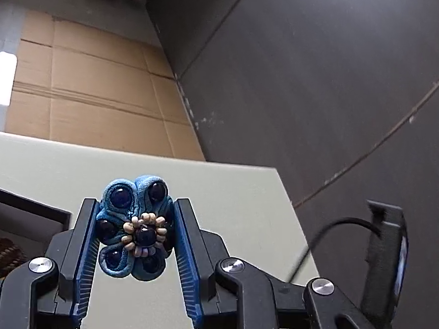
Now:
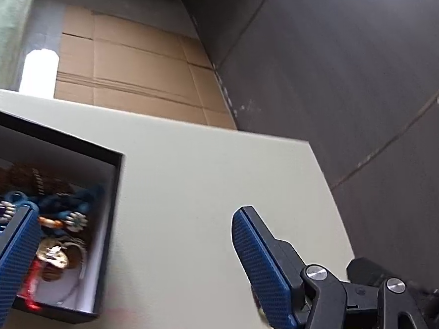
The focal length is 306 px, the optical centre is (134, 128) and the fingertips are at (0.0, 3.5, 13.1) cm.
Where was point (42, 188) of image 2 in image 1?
out of view
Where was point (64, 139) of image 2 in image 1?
[1, 195]
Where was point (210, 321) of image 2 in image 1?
out of view
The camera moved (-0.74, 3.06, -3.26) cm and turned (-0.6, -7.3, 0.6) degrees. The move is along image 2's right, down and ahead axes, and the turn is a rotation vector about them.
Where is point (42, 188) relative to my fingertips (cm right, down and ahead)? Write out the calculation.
In image 1: out of view, so can't triangulate
Depth ~ 20.0 cm
Right of the camera ~ -6.3 cm
Down from the camera ~ 4.1 cm
From the fingertips = (right, down, depth) - fingertips = (-6.3, 4.1, 20.0) - (0.0, 3.5, 13.1) = (-6.3, 0.6, 6.9) cm
Between the fingers? no
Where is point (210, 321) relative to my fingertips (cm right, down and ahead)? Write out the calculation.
In image 1: out of view, so can't triangulate
Depth ~ 20.9 cm
Right of the camera ~ 6.3 cm
Down from the camera ~ 15.9 cm
From the fingertips = (right, down, depth) - fingertips = (6.3, 15.9, 20.9) - (0.0, 3.5, 13.1) = (6.3, 12.4, 7.8) cm
Between the fingers? no
